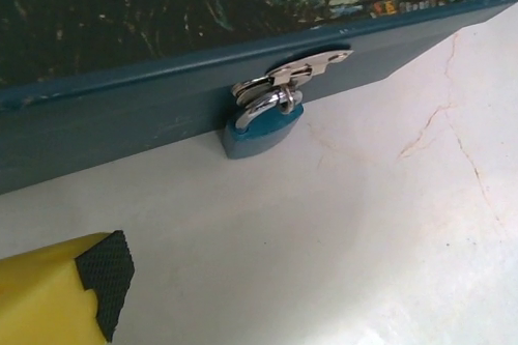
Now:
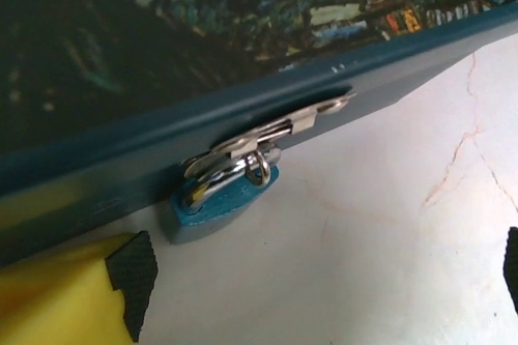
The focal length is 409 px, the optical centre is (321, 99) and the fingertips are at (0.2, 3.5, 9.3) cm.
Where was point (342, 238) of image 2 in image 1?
[336, 171]
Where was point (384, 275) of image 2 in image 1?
[364, 202]
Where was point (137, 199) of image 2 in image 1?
[202, 123]
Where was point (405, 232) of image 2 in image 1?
[383, 174]
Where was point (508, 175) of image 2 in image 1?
[471, 143]
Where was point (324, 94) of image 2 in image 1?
[333, 46]
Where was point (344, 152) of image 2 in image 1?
[345, 110]
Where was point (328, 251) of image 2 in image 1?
[325, 179]
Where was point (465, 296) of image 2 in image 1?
[425, 227]
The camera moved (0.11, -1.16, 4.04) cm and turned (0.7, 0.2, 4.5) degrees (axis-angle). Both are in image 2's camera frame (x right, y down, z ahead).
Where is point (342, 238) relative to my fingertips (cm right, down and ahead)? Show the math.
Match in image 1: (336, 171)
Lens distortion: small
Without the rotation = (336, 171) rotated by (-0.7, -0.2, -4.5) degrees = (340, 175)
Disparity in y = 175 − 238 = -63 px
Pixels from centre = 175 − 99 = 76 px
Depth = (focal length × move down − pixels from centre × move ahead) / disparity = (409 × (-1.16) − 76 × 4.04) / (-63) = (-474.44 − 307.04) / (-63) = -781.48 / (-63) = 12.4 cm
Right of the camera = (x − centre x) × depth / focal length = (342 − 321) × 12.4 / 409 = 0.6 cm
Down from the camera = (y − centre y) × depth / focal length = (238 − 99) × 12.4 / 409 = 4.2 cm
Offset = (right, down, depth) − fingertips = (0.6, 4.2, 12.4) − (0.2, 3.5, 9.3) = (0.4, 0.7, 3.1) cm
If I closed now, would that point be between the fingertips? no
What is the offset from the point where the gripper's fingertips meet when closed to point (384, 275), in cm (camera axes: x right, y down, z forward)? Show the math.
Match in image 1: (364, 202)
Lens distortion: small
Without the rotation = (364, 202) rotated by (-0.7, -0.2, -4.5) degrees = (371, 204)
Disparity in y = 204 − 275 = -71 px
Pixels from centre = 204 − 99 = 105 px
Depth = (focal length × move down − pixels from centre × move ahead) / disparity = (409 × (-1.16) − 105 × 4.04) / (-71) = (-474.44 − 424.2) / (-71) = -898.64 / (-71) = 12.7 cm
Right of the camera = (x − centre x) × depth / focal length = (384 − 321) × 12.7 / 409 = 2.0 cm
Down from the camera = (y − centre y) × depth / focal length = (275 − 99) × 12.7 / 409 = 5.5 cm
Offset = (right, down, depth) − fingertips = (2.0, 5.5, 12.7) − (0.2, 3.5, 9.3) = (1.8, 2.0, 3.4) cm
If I closed now, would that point be between the fingertips? no
